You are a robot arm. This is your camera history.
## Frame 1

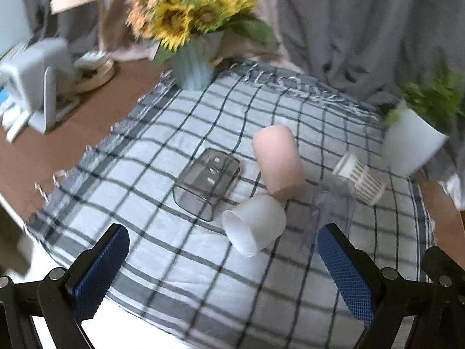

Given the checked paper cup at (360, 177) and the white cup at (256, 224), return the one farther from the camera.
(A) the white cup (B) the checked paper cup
B

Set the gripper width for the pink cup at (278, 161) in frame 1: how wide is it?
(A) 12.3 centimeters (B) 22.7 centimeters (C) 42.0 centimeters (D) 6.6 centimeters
D

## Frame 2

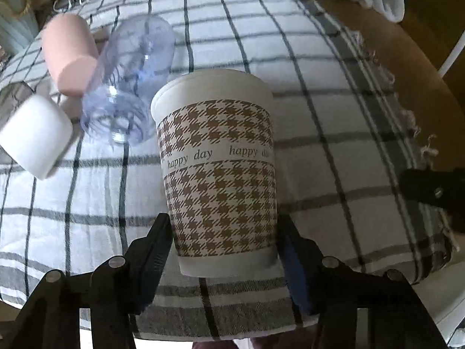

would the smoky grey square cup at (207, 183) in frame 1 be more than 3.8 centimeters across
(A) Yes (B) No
A

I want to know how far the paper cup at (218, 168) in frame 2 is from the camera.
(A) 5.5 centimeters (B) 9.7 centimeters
B

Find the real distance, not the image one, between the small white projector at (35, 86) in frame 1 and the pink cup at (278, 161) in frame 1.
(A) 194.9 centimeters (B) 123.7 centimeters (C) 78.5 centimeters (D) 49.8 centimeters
D

